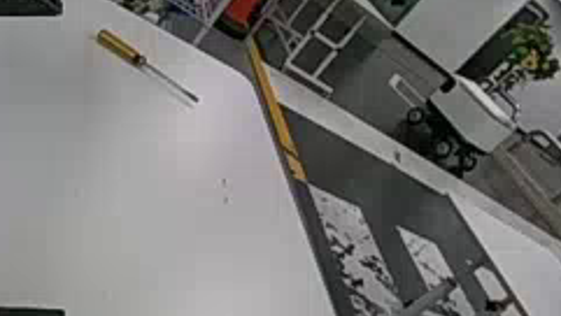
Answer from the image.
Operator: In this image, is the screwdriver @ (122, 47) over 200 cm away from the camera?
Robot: No
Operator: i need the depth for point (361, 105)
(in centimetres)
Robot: Approximately 456.4 cm
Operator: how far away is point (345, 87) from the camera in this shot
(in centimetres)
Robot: Approximately 465.7 cm
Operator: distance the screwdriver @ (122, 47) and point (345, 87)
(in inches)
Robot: Approximately 158.4 in
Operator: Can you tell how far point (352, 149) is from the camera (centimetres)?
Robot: Approximately 350.2 cm
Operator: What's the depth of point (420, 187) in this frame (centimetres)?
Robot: Approximately 389.2 cm
